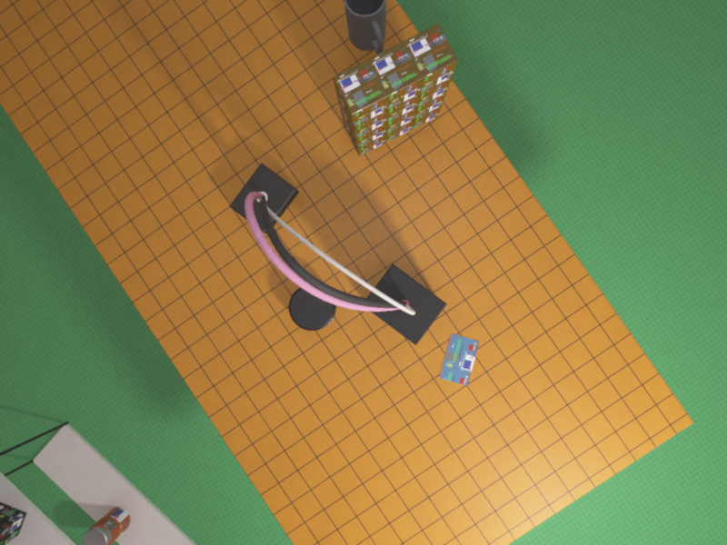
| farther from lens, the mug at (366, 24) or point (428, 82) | mug at (366, 24) |
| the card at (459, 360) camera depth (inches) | 32.2 |
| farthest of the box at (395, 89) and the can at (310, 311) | can |
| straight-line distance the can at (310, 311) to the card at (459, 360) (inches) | 11.4 |
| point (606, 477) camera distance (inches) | 31.7 |
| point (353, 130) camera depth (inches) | 27.0 |
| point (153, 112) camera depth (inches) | 33.3 |
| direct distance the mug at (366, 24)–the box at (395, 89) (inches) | 8.4 |
